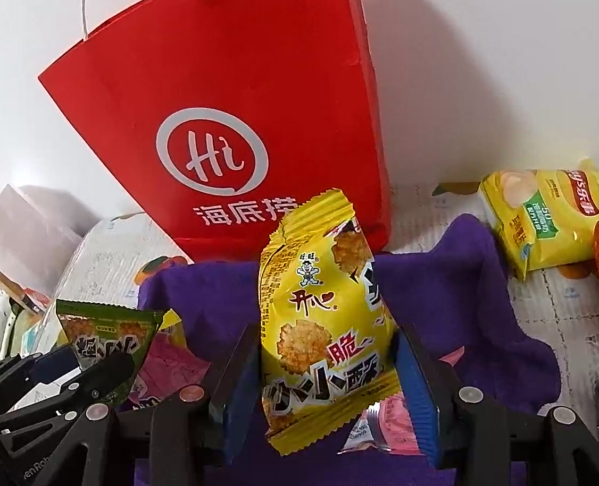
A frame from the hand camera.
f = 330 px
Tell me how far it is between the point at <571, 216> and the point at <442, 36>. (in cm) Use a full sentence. distance from the point at <571, 216> to the point at <442, 36> is roughly 20 centimetres
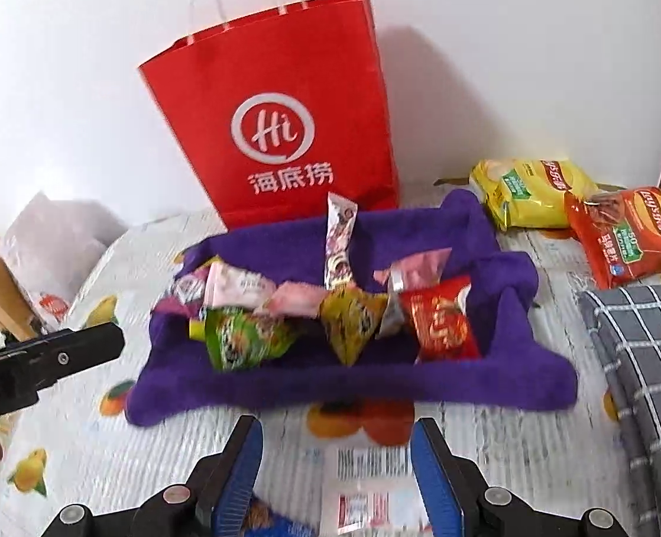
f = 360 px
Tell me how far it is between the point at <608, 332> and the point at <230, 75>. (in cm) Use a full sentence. distance from the point at <608, 332> to the point at <230, 75> is roughly 40 centimetres
